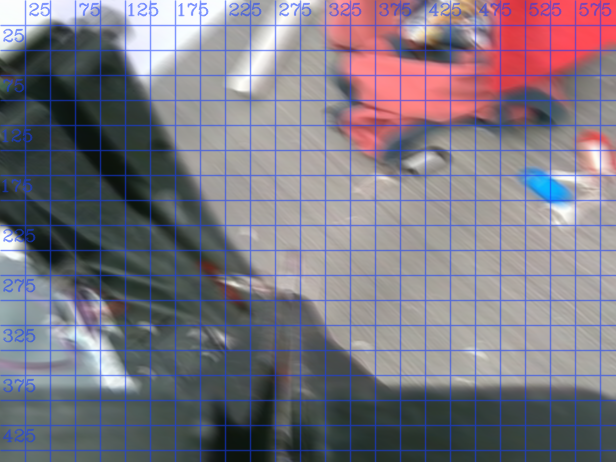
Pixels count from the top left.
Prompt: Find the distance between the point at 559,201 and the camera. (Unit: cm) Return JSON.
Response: {"estimate_cm": 51.1}

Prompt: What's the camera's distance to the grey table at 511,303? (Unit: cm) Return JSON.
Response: {"estimate_cm": 49.0}

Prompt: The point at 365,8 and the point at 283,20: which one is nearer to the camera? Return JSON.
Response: {"estimate": "point at 365,8"}

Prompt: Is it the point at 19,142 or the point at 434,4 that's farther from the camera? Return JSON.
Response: {"estimate": "point at 434,4"}

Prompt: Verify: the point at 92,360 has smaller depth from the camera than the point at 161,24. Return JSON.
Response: {"estimate": true}

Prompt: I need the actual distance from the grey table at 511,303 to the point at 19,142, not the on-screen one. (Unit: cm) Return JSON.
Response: {"estimate_cm": 44.6}

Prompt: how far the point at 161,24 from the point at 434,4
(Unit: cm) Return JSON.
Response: {"estimate_cm": 41.8}

